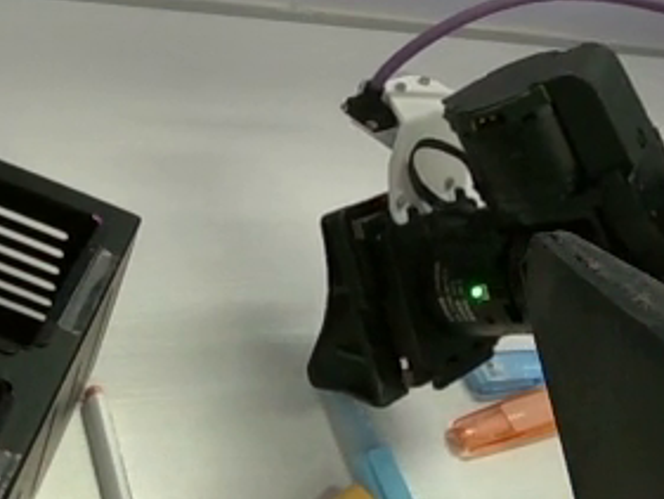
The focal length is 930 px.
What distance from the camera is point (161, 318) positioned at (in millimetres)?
540

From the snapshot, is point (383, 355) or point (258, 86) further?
point (258, 86)

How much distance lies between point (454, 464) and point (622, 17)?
0.586 metres

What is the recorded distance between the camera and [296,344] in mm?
563

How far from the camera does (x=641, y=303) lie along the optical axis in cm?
11.1

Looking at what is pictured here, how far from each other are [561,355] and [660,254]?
0.731ft

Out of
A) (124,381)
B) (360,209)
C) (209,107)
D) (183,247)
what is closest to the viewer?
(360,209)

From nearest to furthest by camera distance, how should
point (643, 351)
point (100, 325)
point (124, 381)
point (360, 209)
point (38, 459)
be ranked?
point (643, 351)
point (38, 459)
point (100, 325)
point (360, 209)
point (124, 381)

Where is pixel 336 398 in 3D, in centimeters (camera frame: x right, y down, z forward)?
(0.2, 8.5, 54.6)

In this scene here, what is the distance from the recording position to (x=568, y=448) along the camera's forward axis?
0.451ft

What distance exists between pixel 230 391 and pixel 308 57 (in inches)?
12.98

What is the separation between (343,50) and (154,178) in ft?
0.807

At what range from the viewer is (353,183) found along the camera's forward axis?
2.207 ft

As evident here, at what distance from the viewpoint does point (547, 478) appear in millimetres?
566

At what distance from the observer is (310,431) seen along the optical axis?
52.9 cm

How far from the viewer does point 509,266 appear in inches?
15.82

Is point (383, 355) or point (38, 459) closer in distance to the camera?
point (38, 459)

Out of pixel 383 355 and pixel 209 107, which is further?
pixel 209 107

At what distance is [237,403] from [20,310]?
0.136m

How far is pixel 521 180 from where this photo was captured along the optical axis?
1.193ft

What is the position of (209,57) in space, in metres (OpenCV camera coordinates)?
(-0.096, -0.149, 0.707)

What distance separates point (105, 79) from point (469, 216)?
0.341 meters

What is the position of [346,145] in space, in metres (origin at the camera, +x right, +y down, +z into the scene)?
(0.010, -0.079, 0.697)
